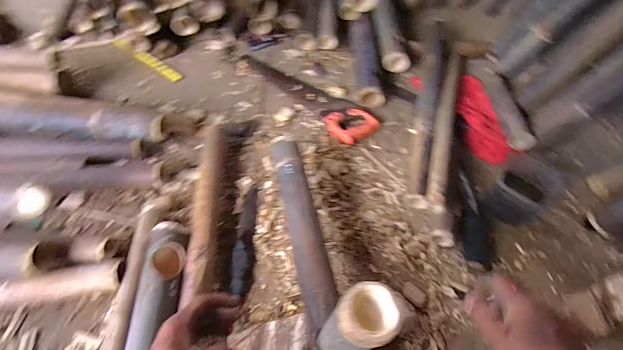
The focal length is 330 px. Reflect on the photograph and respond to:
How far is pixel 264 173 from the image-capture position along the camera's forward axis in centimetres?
79.8

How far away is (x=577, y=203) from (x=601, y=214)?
49 mm

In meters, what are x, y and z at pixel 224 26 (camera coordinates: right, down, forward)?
(-0.288, -0.489, 1.078)

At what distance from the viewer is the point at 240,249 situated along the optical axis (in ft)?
2.205

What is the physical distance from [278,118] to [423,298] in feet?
1.870

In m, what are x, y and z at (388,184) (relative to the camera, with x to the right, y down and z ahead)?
(0.189, 0.025, 0.808)

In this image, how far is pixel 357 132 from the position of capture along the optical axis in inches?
34.71

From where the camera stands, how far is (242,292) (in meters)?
0.638

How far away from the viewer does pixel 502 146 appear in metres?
0.853

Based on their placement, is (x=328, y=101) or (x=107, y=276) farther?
(x=328, y=101)

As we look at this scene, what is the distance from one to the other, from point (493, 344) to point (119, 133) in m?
0.761

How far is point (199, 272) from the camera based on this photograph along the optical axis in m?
0.609

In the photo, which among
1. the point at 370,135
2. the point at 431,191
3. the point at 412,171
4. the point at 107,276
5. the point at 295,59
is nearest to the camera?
the point at 107,276

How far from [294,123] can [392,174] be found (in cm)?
29.7

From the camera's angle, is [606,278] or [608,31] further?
[608,31]

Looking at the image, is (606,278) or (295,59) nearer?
(606,278)

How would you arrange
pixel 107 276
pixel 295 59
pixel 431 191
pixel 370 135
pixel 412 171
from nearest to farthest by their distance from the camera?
pixel 107 276
pixel 431 191
pixel 412 171
pixel 370 135
pixel 295 59

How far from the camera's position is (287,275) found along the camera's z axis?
2.205 feet

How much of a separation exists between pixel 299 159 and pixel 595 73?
2.499 ft

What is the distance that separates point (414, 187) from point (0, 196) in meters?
0.798

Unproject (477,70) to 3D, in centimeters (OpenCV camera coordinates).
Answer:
(52.4, -33.1, 103.5)

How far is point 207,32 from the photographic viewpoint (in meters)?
1.065

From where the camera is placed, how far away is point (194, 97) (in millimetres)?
948
